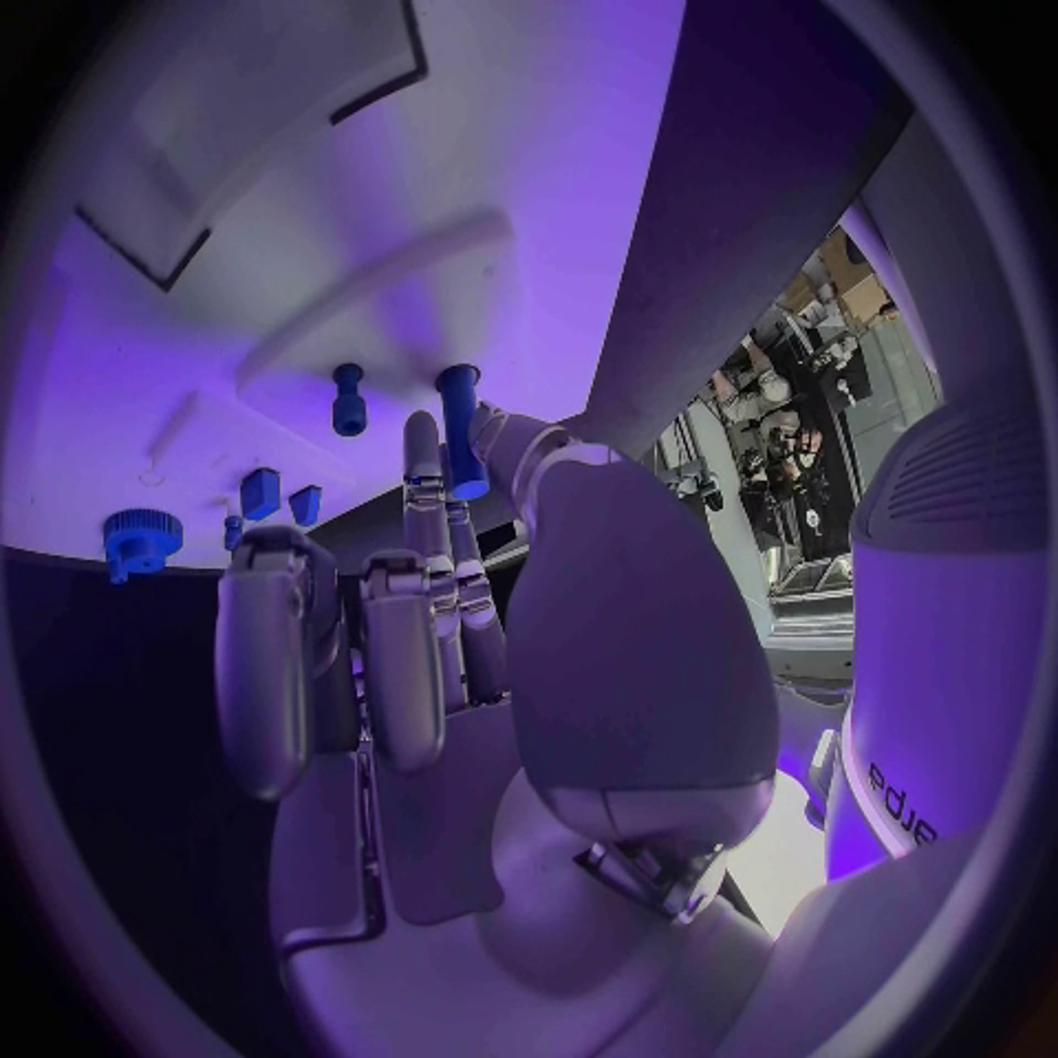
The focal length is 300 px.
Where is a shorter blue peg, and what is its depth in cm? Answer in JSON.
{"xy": [349, 397], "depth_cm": 9.2}
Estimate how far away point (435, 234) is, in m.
0.069
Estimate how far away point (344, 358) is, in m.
0.089
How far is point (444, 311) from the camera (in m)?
0.091
